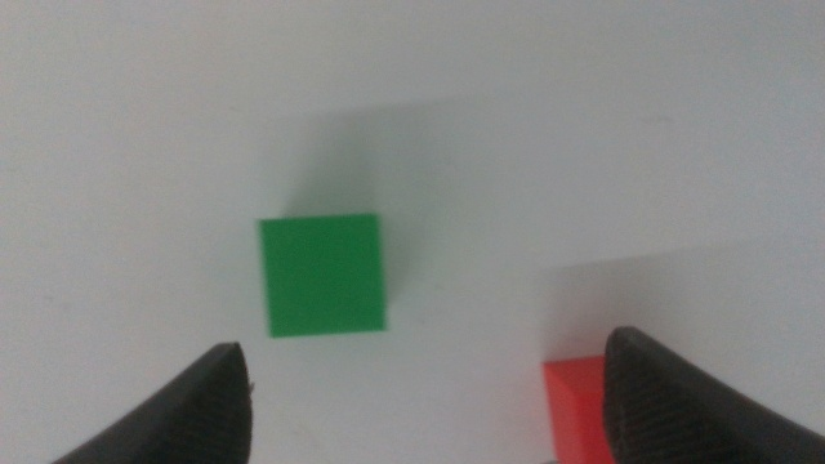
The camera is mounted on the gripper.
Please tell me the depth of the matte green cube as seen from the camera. 23.5 centimeters
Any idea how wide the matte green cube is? 4.6 centimeters
